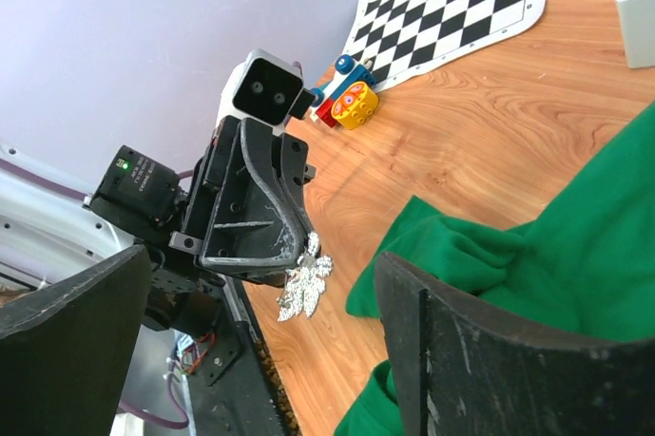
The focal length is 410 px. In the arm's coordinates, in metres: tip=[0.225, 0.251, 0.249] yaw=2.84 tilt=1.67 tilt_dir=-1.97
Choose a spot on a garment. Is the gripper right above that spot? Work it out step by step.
Garment: at (582, 269)
Spot straight below the gripper: (524, 425)
Gap right in the picture ≈ 0.079 m
Gap up in the picture ≈ 0.076 m
Picture right, in the arm's axes = (cos(yaw), sin(yaw)) = (cos(2.84), sin(2.84)) = (-0.955, 0.297)
Picture up, in the arm's axes = (-sin(yaw), cos(yaw)) = (-0.297, -0.955)
Move = gap right · picture right + gap up · picture up = 0.079 · (-0.955, 0.297) + 0.076 · (-0.297, -0.955) = (-0.098, -0.049) m
New position = tip + move = (0.225, 0.251) + (-0.098, -0.049) = (0.127, 0.202) m
Distance to move = √((-0.098)² + (-0.049)²) = 0.110 m
Lined up (within 0.02 m)? 0.110 ≥ 0.02, so no
